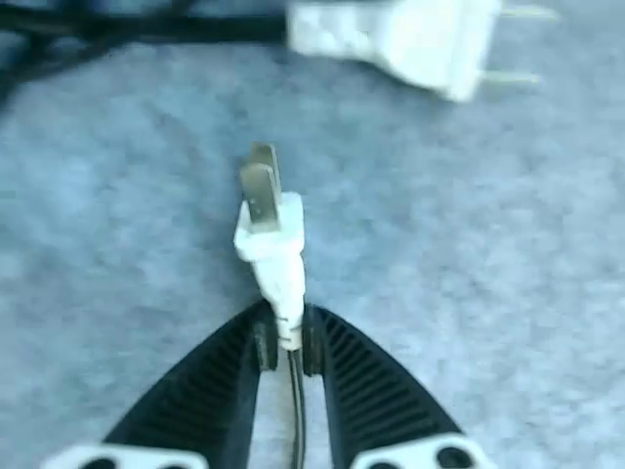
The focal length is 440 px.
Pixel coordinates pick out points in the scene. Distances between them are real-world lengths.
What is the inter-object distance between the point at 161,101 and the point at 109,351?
0.069 meters

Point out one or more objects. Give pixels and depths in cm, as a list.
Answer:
- larger white plug (395, 37): 8.7 cm
- small white two-prong plug (270, 235): 9.2 cm

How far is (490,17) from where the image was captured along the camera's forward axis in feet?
0.279

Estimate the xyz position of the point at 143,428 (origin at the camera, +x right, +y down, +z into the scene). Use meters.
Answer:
(-0.032, 0.035, 0.079)

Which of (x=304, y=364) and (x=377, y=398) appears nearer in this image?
(x=377, y=398)

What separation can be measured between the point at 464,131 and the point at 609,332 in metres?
0.075

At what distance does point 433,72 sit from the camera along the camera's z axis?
90 mm

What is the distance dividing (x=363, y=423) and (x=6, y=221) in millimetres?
95

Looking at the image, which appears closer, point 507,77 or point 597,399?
point 507,77

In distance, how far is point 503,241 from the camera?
0.376 ft

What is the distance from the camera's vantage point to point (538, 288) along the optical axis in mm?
120

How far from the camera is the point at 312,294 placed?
0.385ft

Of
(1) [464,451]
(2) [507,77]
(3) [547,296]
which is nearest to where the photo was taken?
(1) [464,451]

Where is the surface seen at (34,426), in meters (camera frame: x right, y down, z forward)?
(-0.084, 0.056, 0.127)

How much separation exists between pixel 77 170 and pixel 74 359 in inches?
2.08

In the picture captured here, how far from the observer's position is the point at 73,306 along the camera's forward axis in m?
0.115

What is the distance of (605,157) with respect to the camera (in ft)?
0.353

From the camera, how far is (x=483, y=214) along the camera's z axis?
11.2 centimetres
